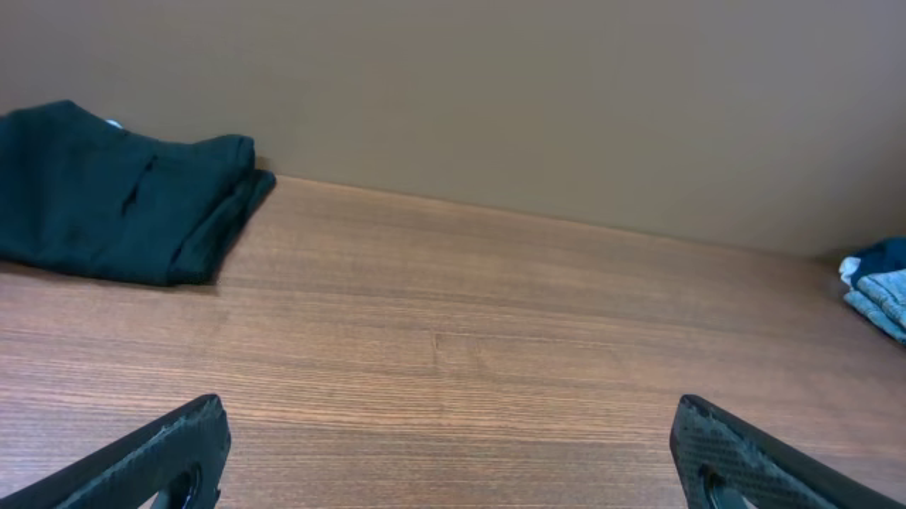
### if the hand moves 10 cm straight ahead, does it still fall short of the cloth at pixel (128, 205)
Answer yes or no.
yes

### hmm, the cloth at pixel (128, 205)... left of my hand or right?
left

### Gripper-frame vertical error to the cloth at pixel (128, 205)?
down: 6.7 cm

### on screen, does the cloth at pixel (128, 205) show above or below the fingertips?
above

